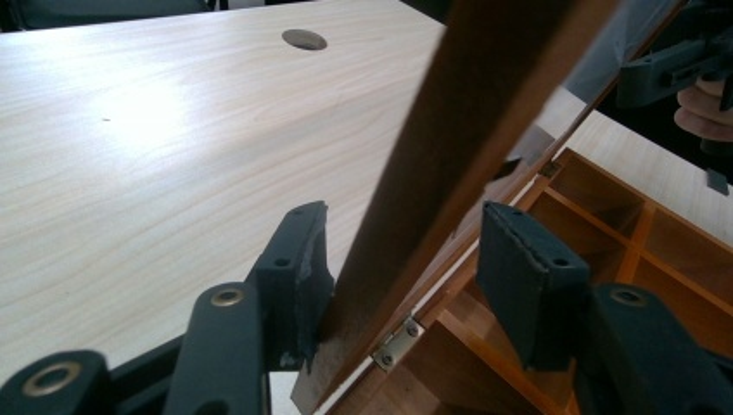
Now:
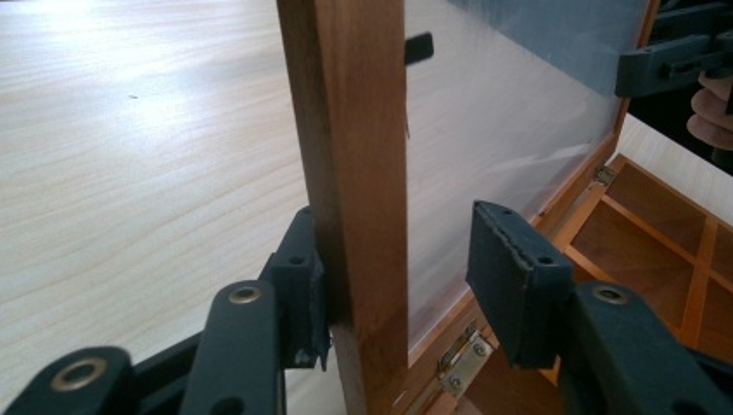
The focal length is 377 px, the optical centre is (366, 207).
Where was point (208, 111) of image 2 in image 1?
[178, 129]
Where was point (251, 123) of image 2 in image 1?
[219, 138]
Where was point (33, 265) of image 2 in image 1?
[11, 279]
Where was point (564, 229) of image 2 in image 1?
hidden
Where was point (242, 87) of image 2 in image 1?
[211, 104]
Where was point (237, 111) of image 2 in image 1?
[206, 127]
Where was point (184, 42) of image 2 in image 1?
[155, 65]
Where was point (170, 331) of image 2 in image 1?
[140, 332]
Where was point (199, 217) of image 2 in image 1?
[168, 227]
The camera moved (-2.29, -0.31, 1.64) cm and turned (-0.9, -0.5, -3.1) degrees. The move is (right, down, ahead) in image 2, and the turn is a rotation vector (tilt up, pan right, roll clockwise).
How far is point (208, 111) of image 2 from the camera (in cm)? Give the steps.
Same point in image 1: (178, 129)
Lens distortion: small
Without the rotation = (178, 129) rotated by (0.9, 0.5, 3.1) degrees = (186, 113)
Disparity in x = 186 - 208 = -22 px
Pixels from centre = 186 - 366 = -180 px
Depth = (focal length · move right - pixels from centre · move ahead) / disparity = (377 · (-2.29) - (-180) · 1.64) / (-22) = (-863.33 - (-295.2)) / (-22) = -568.13 / (-22) = 25.8 cm
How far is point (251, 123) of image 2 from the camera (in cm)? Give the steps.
Same point in image 1: (219, 138)
Lens distortion: small
Without the rotation = (219, 138) rotated by (0.9, 0.5, 3.1) degrees = (226, 124)
Disparity in x = 226 - 251 = -25 px
Pixels from centre = 226 - 366 = -140 px
Depth = (focal length · move right - pixels from centre · move ahead) / disparity = (377 · (-2.29) - (-140) · 1.64) / (-25) = (-863.33 - (-229.6)) / (-25) = -633.73 / (-25) = 25.3 cm
